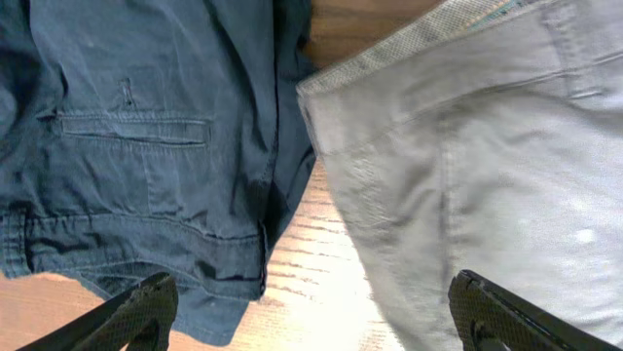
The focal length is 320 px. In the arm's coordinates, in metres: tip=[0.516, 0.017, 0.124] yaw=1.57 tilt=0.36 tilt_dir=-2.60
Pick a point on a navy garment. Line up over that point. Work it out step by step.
Navy garment: at (146, 127)
Going straight down, the gripper lands at: (348, 199)
Offset right in the picture: about -0.131 m
Offset up in the picture: about 0.048 m
Picture right, in the arm's axes = (cos(yaw), sin(yaw)) = (cos(1.57), sin(1.57)) = (0.001, 1.000)
Picture up, in the arm's axes = (-sin(yaw), cos(yaw)) = (-1.000, 0.001)
Move = offset right * picture right + offset up * picture up = -0.131 * (0.001, 1.000) + 0.048 * (-1.000, 0.001) = (-0.048, -0.131) m
Goal = tip + move = (0.516, 0.017) + (-0.048, -0.131) = (0.468, -0.114) m
Distance to move = sqrt((-0.048)^2 + (-0.131)^2) = 0.140 m
Lined up already (within 0.02 m)? 0.140 >= 0.02, so no
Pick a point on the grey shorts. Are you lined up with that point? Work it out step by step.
Grey shorts: at (487, 146)
Going straight down, the gripper lands at: (348, 199)
Offset right in the picture: about 0.085 m
Offset up in the picture: about 0.038 m
Picture right, in the arm's axes = (cos(yaw), sin(yaw)) = (cos(1.57), sin(1.57)) = (0.001, 1.000)
Picture up, in the arm's axes = (-sin(yaw), cos(yaw)) = (-1.000, 0.001)
Move = offset right * picture right + offset up * picture up = 0.085 * (0.001, 1.000) + 0.038 * (-1.000, 0.001) = (-0.038, 0.085) m
Goal = tip + move = (0.516, 0.017) + (-0.038, 0.085) = (0.478, 0.102) m
Distance to move = sqrt((-0.038)^2 + 0.085^2) = 0.093 m
Lined up (within 0.02 m)? 0.093 >= 0.02, so no
